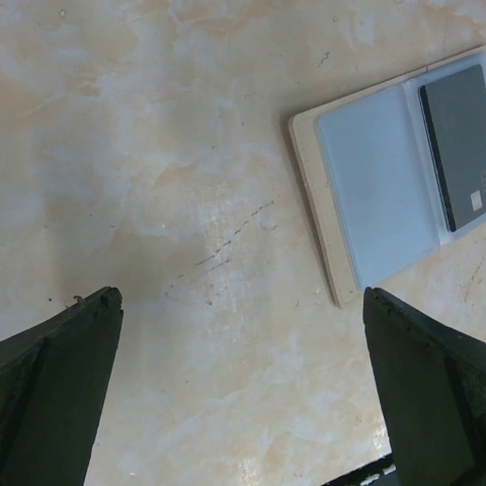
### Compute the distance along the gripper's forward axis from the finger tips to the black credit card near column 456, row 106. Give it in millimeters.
136 mm.

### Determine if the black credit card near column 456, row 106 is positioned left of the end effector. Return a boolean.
False

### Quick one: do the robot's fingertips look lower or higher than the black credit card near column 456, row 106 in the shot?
Lower.

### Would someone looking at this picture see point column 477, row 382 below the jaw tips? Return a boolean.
True.

